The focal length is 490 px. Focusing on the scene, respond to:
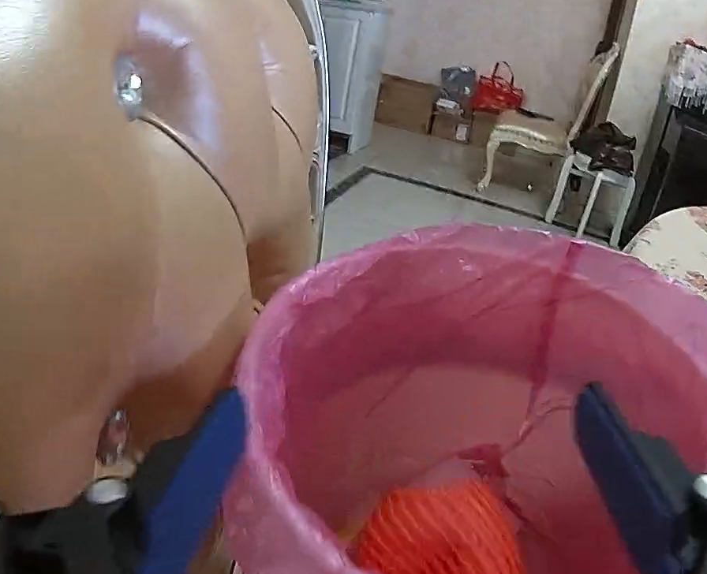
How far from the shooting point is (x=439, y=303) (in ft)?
0.95

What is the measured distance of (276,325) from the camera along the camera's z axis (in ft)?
0.67

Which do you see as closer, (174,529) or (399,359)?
(174,529)

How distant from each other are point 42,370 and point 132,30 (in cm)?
12.6

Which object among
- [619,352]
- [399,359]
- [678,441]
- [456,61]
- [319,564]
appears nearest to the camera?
[319,564]

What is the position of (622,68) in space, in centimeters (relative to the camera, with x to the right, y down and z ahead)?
(147.0, -121.4, 220.7)

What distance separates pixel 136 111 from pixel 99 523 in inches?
5.79

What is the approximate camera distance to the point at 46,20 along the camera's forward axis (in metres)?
0.11

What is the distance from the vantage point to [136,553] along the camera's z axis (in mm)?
71

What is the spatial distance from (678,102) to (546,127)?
94.6 cm

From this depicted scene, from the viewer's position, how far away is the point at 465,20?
3.57 metres

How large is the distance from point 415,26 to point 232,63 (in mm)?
4170

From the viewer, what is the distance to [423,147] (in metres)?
3.57

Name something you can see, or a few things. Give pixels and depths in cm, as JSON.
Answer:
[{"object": "pink plastic bag", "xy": [492, 344], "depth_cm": 30.6}]

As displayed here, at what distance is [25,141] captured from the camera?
0.11 metres

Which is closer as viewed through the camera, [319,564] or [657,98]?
[319,564]

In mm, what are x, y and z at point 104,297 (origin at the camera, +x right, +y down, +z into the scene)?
(-79, 4, 141)

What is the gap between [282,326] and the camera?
0.678ft
